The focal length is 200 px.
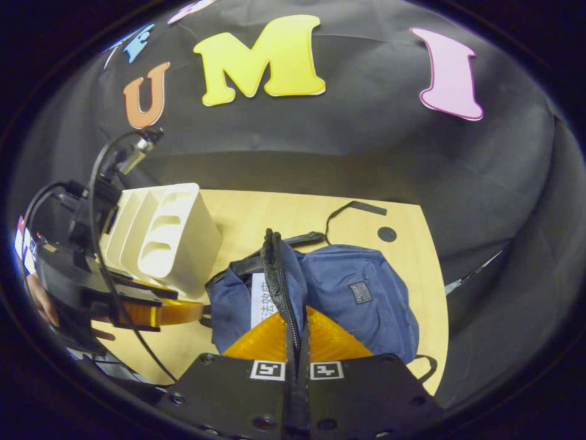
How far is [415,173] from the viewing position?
1.552 ft

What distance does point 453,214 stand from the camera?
1.656 ft

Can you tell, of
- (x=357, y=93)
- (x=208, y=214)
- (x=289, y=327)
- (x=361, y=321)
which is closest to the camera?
(x=289, y=327)

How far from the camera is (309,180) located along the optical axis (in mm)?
596

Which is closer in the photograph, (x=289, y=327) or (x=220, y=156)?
(x=289, y=327)

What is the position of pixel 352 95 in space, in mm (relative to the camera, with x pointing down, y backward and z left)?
(-326, -364, -132)

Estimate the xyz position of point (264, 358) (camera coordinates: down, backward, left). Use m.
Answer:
(0.073, -0.073, 0.014)

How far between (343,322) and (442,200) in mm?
505

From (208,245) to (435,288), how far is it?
1.866ft

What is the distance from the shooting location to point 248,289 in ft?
1.237

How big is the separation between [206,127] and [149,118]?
0.999ft

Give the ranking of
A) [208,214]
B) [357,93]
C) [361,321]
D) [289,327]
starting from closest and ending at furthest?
[289,327] → [361,321] → [357,93] → [208,214]

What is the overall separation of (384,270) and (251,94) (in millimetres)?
581

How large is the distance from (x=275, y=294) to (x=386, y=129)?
467mm

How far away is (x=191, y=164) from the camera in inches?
25.37

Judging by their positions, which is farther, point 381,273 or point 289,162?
point 289,162

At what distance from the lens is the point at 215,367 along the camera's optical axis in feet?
0.186

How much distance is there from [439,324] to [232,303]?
0.455 m

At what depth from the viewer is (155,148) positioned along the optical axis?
2.036 ft

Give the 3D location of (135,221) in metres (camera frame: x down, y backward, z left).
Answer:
(-0.008, -0.369, 0.371)

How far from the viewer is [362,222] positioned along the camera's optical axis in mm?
548

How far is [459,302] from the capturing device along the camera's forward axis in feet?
1.717
